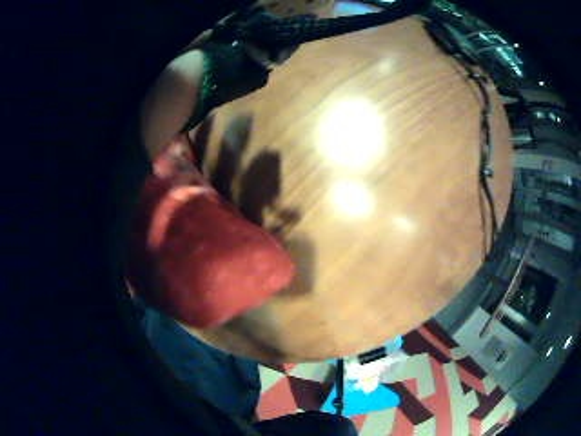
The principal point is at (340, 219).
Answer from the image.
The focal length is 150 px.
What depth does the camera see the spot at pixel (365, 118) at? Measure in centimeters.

7.5

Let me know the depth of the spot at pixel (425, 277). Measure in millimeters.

111

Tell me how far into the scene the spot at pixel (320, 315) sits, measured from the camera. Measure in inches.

4.1

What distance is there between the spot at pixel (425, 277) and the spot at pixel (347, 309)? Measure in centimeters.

7.3

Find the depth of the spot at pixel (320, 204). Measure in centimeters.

8.3

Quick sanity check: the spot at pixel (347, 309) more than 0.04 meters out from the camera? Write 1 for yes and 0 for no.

1

